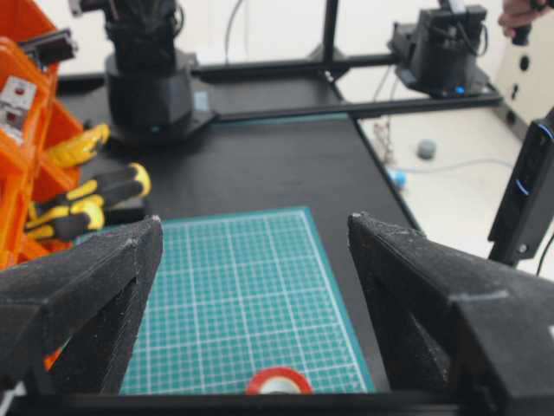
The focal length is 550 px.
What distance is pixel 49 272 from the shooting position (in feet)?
0.357

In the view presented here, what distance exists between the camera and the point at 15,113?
39.2 cm

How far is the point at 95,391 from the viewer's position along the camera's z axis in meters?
0.120

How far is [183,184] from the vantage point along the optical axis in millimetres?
748

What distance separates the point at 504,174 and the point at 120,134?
1812mm

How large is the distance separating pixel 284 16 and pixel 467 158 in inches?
37.02

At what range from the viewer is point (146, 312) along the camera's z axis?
0.579 m

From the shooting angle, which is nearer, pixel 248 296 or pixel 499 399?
pixel 499 399

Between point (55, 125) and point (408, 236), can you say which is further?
point (55, 125)

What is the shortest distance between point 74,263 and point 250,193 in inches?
24.49

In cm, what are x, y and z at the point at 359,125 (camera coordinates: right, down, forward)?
(15.0, -12.7, 88.6)

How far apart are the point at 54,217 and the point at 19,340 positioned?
1.154 ft

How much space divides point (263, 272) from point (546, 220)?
0.297 metres

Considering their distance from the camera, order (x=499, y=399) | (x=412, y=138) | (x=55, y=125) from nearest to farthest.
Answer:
1. (x=499, y=399)
2. (x=55, y=125)
3. (x=412, y=138)

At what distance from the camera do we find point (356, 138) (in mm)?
851

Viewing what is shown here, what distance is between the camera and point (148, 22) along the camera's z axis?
73.1cm

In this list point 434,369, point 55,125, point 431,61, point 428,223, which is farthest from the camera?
point 428,223

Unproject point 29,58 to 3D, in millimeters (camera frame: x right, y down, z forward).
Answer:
(-184, -114, 428)

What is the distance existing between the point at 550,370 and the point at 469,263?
0.030 meters

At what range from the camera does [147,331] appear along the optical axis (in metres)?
0.560

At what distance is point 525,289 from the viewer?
3.84 inches

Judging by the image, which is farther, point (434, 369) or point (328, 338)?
point (328, 338)

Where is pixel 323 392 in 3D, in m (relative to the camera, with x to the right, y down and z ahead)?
(0.053, 0.175, 0.513)
